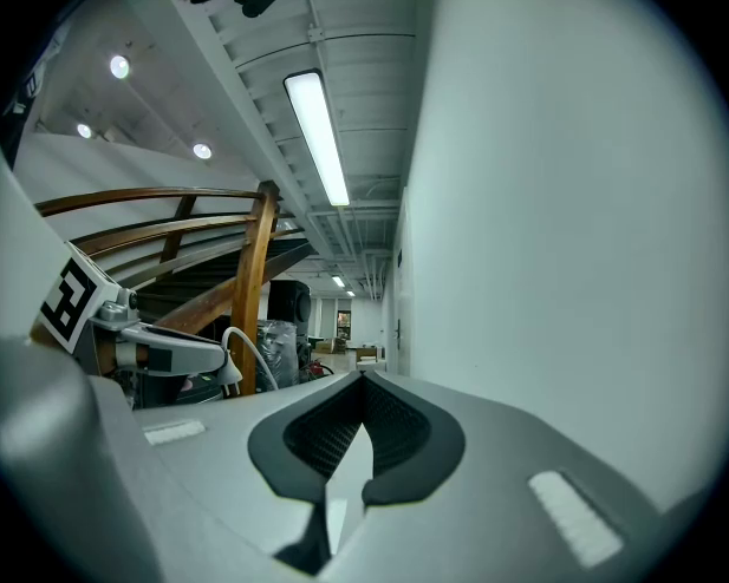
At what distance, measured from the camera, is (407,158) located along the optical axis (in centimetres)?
116.0

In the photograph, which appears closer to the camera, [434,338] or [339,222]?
[434,338]

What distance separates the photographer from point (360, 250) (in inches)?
111.78

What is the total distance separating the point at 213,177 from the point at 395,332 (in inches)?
109.18

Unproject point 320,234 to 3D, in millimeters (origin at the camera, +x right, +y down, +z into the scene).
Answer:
(-608, -796, 2386)

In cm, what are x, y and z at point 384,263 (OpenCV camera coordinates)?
(34.1, -47.2, 300.8)

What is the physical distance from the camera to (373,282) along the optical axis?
3.499 metres

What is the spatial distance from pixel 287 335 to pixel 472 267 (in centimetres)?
185.8

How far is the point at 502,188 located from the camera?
0.255 metres

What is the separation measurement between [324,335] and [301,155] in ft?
11.601

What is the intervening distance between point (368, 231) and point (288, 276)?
199.8 cm

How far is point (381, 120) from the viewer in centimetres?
100.5

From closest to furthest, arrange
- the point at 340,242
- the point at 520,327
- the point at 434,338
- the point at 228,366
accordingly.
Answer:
the point at 228,366
the point at 520,327
the point at 434,338
the point at 340,242

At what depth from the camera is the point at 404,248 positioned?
144.4cm

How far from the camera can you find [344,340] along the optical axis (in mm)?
4060

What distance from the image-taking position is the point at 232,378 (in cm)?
15.6

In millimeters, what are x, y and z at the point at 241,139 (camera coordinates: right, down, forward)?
(-885, -1088, 893)

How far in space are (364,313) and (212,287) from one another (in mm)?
3302

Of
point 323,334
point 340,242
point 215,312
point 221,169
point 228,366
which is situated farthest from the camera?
point 323,334

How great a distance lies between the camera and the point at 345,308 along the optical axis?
4193mm

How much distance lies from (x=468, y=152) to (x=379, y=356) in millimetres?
4490

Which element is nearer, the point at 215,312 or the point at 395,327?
the point at 215,312

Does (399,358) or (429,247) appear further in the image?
(399,358)
